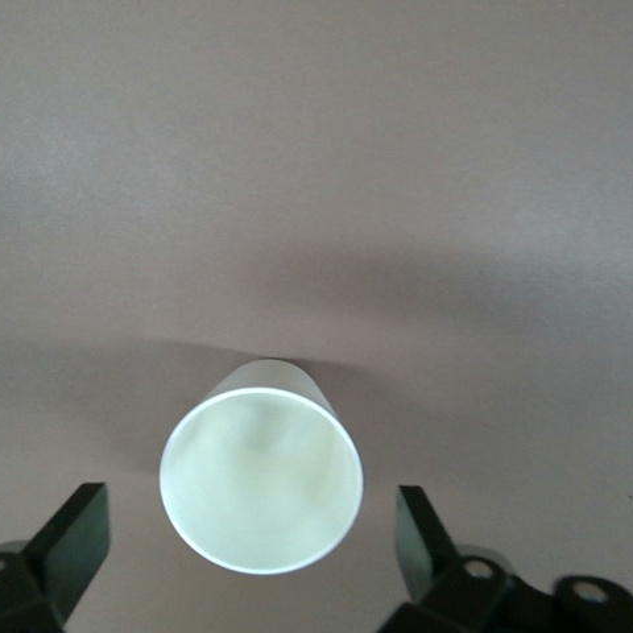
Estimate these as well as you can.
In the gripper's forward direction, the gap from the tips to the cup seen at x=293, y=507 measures seven centimetres.
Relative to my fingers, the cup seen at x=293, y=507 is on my right.
